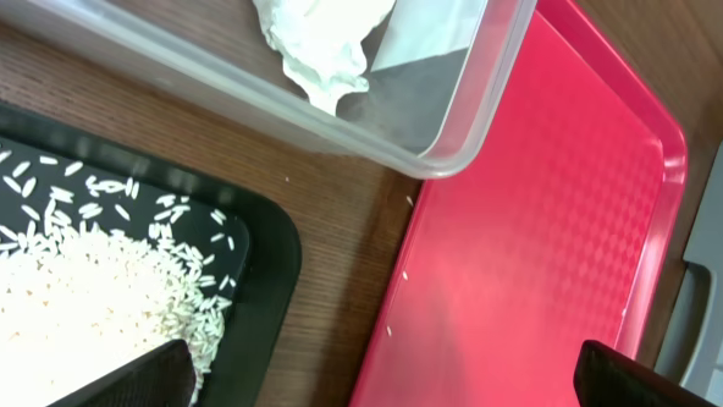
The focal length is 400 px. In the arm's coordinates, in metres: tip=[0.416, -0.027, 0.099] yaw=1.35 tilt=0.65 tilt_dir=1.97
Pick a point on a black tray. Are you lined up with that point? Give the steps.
Black tray: at (266, 285)
Where the gripper would land if lowered vertically: (291, 292)
Offset right in the picture ≈ -0.005 m
Offset up in the picture ≈ 0.000 m
Picture right, in the arm's axes = (cos(yaw), sin(yaw)) = (cos(1.35), sin(1.35)) = (0.219, 0.976)
Picture up, in the arm's axes = (-sin(yaw), cos(yaw)) = (-0.976, 0.219)
Move = offset right × picture right + offset up × picture up = -0.005 × (0.219, 0.976) + 0.000 × (-0.976, 0.219) = (-0.001, -0.005) m
New position = tip + move = (0.416, -0.027) + (-0.001, -0.005) = (0.415, -0.032) m
Distance to move = √((-0.001)² + (-0.005)²) = 0.005 m
Lined up (within 0.02 m)? 0.005 < 0.02, so yes
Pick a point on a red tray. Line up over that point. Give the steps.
Red tray: at (529, 267)
Where the gripper would land if lowered vertically: (291, 292)
Offset right in the picture ≈ 0.194 m
Offset up in the picture ≈ -0.018 m (as if seen from straight overhead; perspective puts the point's pixel above the landing spot)
Picture right, in the arm's axes = (cos(yaw), sin(yaw)) = (cos(1.35), sin(1.35)) = (0.219, 0.976)
Picture up, in the arm's axes = (-sin(yaw), cos(yaw)) = (-0.976, 0.219)
Move = offset right × picture right + offset up × picture up = 0.194 × (0.219, 0.976) + (-0.018) × (-0.976, 0.219) = (0.060, 0.185) m
New position = tip + move = (0.416, -0.027) + (0.060, 0.185) = (0.476, 0.158) m
Distance to move = √(0.060² + 0.185²) = 0.194 m
Lined up to begin with (within 0.02 m)? 0.194 ≥ 0.02, so no
